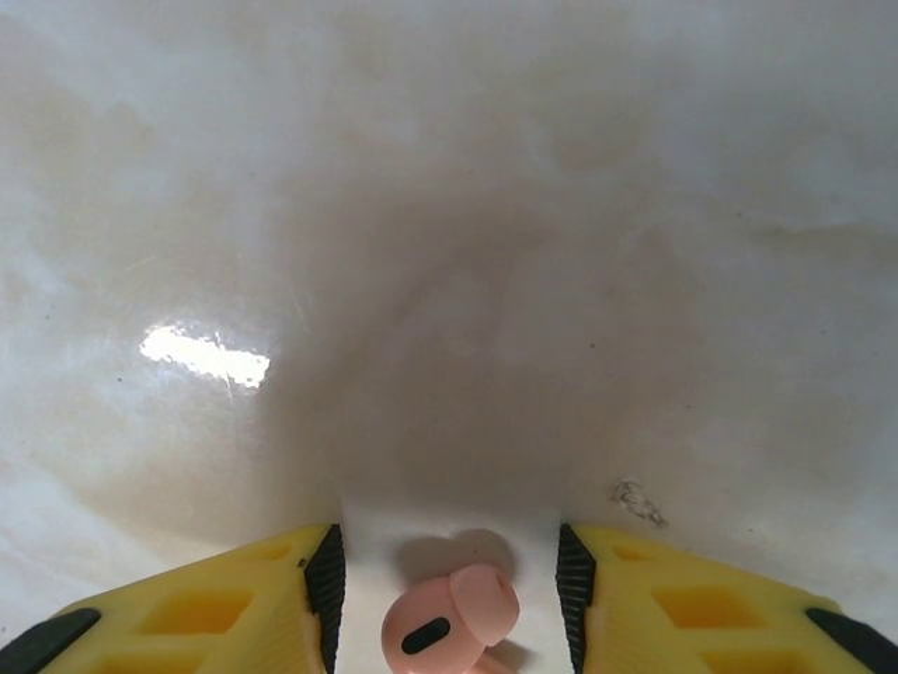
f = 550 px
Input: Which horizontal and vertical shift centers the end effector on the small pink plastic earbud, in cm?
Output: 0.2cm left and 0.7cm down should do it.
